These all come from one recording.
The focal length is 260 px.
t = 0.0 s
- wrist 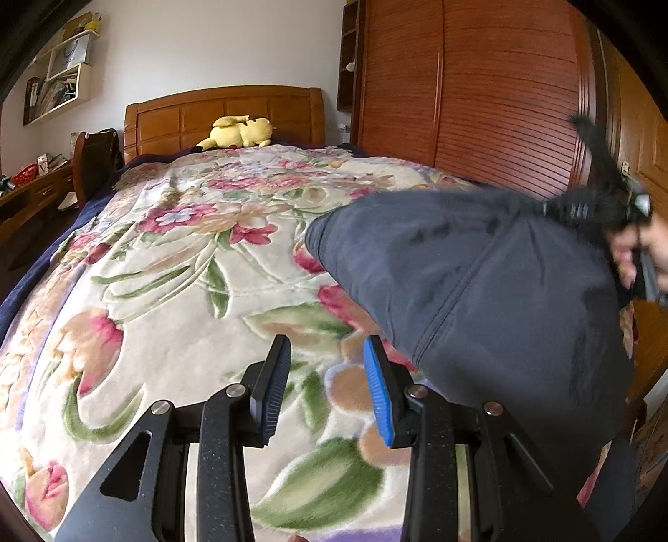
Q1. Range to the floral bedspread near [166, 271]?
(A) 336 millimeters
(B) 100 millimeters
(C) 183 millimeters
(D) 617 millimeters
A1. A

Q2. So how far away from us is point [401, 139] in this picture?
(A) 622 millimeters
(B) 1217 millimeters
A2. B

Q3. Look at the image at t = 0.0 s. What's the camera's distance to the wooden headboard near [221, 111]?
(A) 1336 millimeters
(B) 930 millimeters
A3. A

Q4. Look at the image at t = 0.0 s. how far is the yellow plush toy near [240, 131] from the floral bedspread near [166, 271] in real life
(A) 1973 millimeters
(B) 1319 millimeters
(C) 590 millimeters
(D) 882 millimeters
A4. B

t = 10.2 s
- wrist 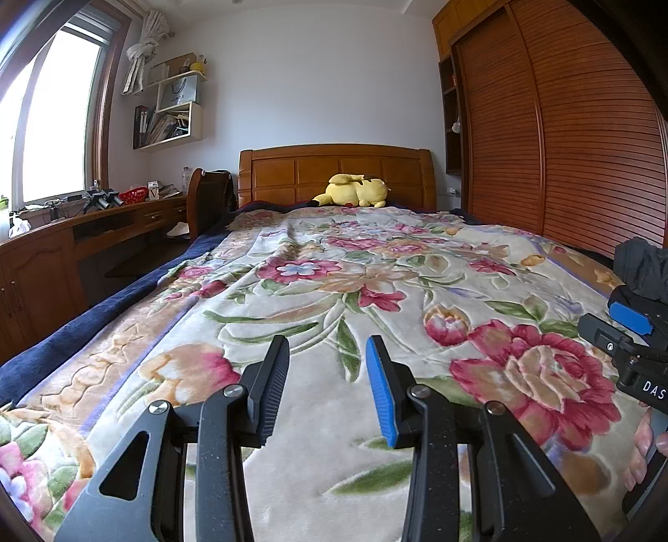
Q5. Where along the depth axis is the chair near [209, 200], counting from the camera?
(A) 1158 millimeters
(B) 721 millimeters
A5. A

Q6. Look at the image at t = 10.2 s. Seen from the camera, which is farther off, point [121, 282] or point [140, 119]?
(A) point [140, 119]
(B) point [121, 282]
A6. A

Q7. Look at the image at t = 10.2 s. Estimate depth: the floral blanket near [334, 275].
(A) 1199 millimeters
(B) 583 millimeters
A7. B

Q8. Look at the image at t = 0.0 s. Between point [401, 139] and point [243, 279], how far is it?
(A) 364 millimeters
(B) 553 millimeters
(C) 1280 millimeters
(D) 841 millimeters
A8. C

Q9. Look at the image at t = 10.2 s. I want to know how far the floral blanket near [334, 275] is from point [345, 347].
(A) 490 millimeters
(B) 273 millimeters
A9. B

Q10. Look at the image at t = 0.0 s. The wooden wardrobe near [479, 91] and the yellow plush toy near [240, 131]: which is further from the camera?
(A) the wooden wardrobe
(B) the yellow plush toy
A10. B

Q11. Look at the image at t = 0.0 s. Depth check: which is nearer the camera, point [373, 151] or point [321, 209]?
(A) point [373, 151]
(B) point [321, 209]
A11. B

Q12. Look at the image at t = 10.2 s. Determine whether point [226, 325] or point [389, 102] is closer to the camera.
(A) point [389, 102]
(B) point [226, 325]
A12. B

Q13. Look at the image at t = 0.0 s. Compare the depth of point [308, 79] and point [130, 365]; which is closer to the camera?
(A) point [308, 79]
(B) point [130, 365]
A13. B

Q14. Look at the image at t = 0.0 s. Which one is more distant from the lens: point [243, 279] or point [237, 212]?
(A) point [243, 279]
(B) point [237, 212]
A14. B

